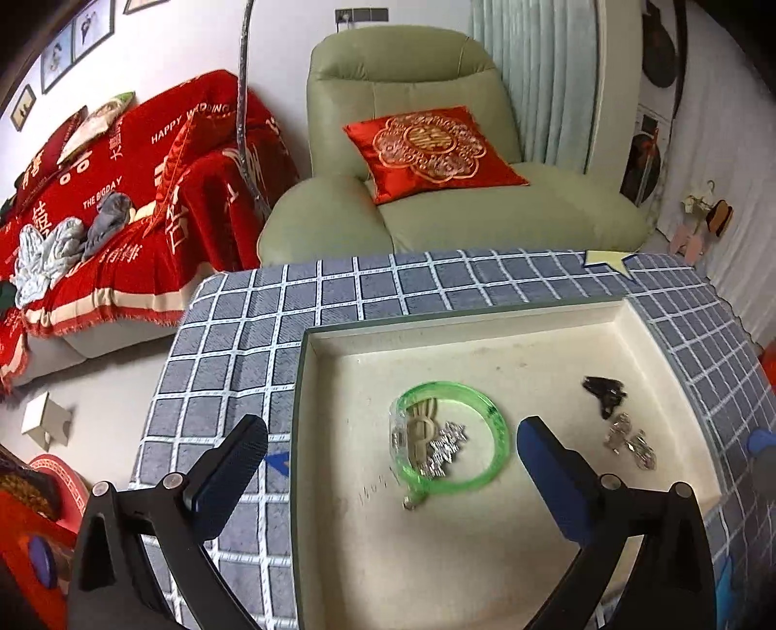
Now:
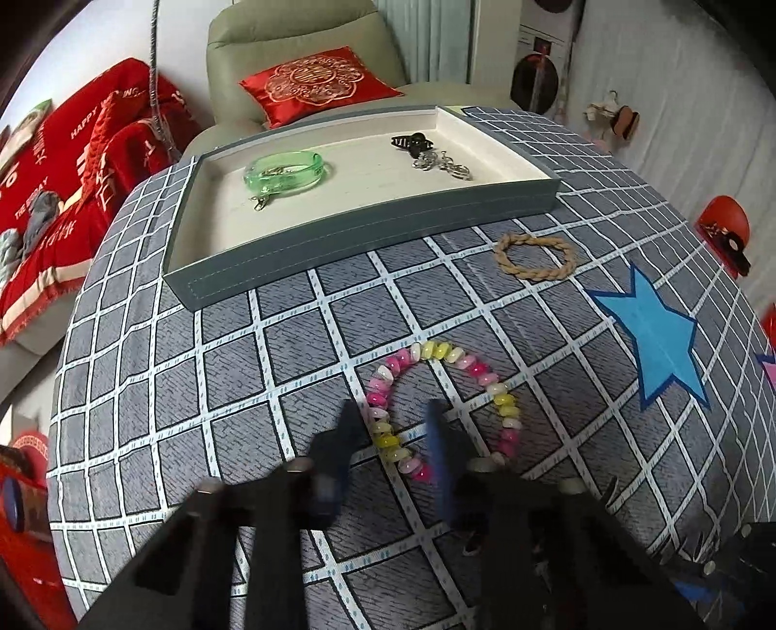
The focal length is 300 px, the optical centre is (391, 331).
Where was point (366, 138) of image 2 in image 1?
[541, 340]
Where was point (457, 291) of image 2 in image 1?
out of view
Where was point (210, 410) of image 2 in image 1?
out of view
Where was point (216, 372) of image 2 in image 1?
out of view
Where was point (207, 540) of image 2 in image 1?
on the gripper
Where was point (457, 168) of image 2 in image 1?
[643, 449]
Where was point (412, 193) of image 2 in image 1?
hidden
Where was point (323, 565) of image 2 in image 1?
out of view
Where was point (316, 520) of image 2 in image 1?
on the gripper
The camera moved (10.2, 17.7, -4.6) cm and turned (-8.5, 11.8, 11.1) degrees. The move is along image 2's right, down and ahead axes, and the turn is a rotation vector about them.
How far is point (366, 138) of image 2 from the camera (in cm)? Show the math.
Match in image 1: (541, 340)
Lens distortion: too large to triangulate
Depth ~ 29.6 cm
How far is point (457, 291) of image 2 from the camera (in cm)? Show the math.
Match in image 1: out of view, so can't triangulate
Depth ~ 16.8 cm
